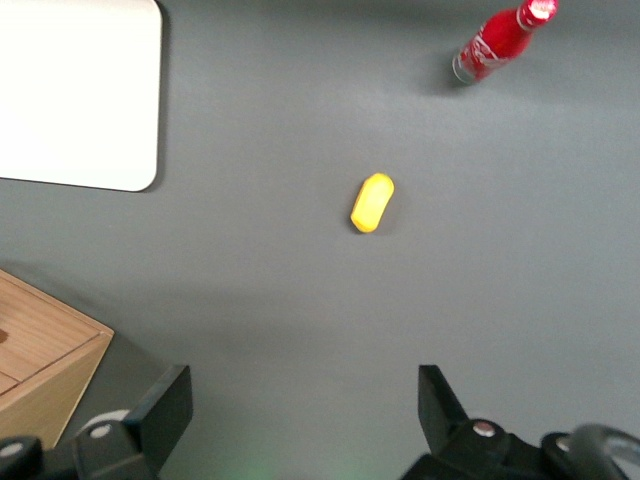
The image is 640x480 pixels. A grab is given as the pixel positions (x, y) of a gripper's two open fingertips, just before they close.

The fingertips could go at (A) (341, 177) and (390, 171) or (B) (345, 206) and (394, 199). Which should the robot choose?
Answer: B

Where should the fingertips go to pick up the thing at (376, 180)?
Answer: [[351, 193], [388, 210]]

